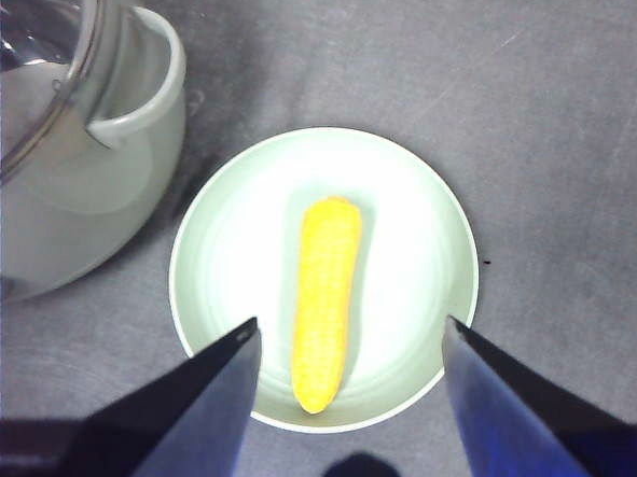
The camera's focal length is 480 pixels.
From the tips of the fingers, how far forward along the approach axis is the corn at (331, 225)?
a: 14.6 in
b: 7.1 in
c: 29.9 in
b
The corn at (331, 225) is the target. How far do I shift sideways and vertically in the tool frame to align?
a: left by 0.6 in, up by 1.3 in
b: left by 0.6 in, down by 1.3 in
b
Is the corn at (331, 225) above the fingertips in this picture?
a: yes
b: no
a
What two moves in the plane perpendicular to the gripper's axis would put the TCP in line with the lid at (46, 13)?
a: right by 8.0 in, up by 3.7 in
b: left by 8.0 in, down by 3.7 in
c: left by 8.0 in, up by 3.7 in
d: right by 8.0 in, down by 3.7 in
c
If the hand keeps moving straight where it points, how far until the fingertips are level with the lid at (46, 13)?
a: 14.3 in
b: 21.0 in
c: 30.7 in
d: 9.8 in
d
